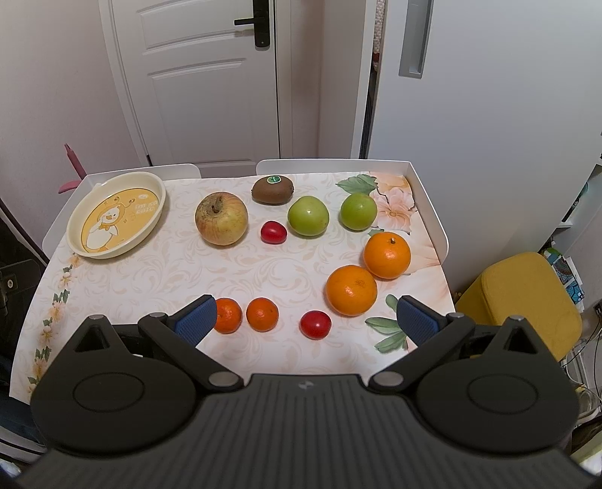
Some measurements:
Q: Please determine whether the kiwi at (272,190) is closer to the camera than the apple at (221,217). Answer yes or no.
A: No
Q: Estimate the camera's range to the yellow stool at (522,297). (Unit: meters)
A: Estimated at 0.668 meters.
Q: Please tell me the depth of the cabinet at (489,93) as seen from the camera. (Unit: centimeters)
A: The camera is 42.5 centimeters from the cabinet at (489,93).
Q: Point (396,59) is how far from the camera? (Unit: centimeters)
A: About 39.3 centimeters.
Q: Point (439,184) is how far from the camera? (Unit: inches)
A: 23.8 inches.
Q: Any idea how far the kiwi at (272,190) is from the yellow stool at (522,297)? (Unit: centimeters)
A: approx 82.5 centimeters
